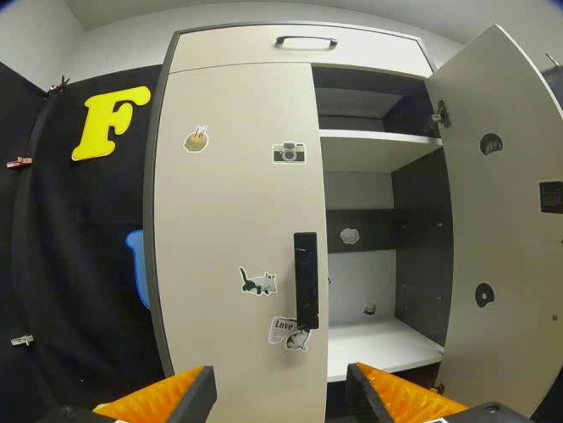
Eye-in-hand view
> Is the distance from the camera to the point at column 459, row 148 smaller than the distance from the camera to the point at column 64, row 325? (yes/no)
yes
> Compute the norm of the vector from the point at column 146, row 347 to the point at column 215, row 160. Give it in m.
0.717
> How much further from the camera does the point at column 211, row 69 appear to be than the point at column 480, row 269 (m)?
0.098
